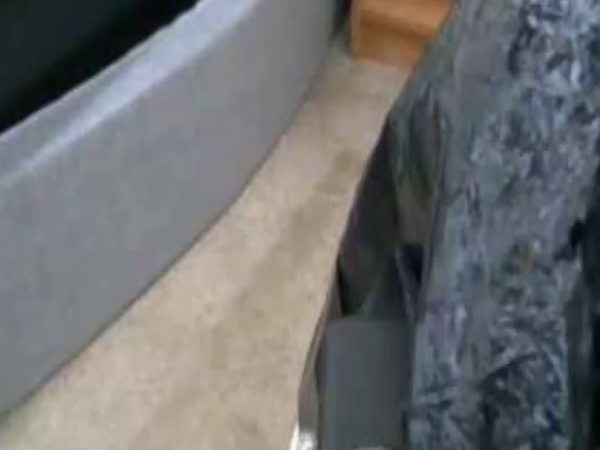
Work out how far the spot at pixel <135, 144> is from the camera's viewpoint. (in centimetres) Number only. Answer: 70.4
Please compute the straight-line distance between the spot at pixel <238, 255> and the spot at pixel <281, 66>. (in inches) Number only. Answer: 8.3
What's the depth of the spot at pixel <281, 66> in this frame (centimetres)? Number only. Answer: 91.2
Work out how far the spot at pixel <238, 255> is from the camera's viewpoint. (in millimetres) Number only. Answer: 806
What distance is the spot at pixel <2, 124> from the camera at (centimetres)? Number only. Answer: 62.9
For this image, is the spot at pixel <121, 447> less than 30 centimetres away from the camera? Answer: No.
